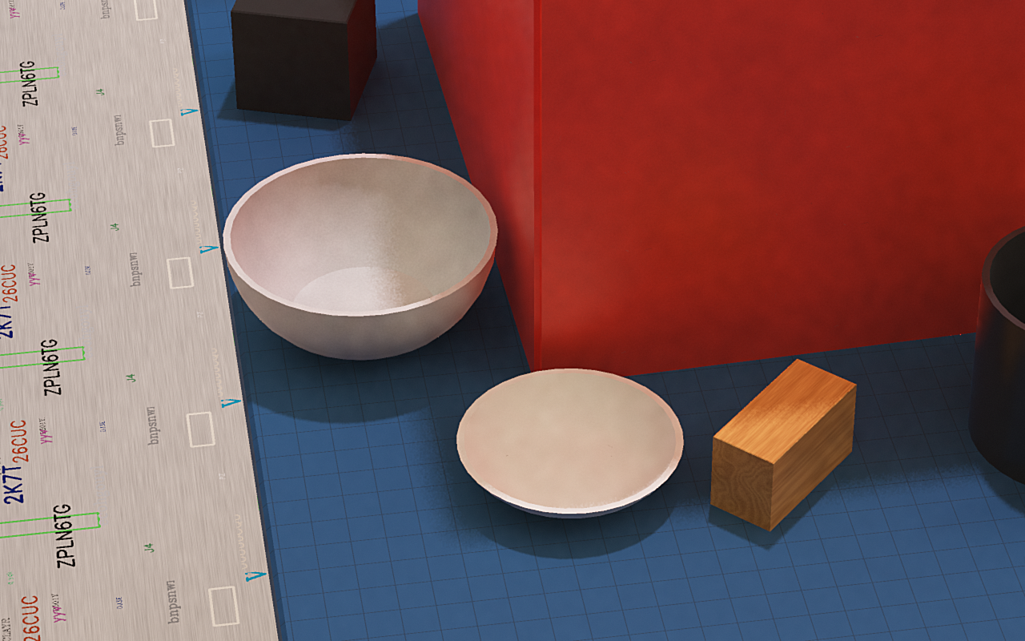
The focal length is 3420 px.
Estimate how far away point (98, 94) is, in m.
2.919
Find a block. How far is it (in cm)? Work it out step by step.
Location: (782, 445)
Edge pixels: (718, 506), (847, 380)
Size in the image = √((847 - 718)² + (506 - 380)²) = 180 px
True size ≈ 7.3 cm
Distance from the camera = focal length × true size / size in the image = 3420 × 7.3 / 180 = 138.7 cm
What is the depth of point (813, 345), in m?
1.445
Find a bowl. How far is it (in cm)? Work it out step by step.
Location: (569, 442)
Edge pixels: (457, 443), (683, 443)
Size in the image = 683 - 457 = 226 px
True size ≈ 9.1 cm
Distance from the camera = focal length × true size / size in the image = 3420 × 9.1 / 226 = 137.7 cm
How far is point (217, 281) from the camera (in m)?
2.708
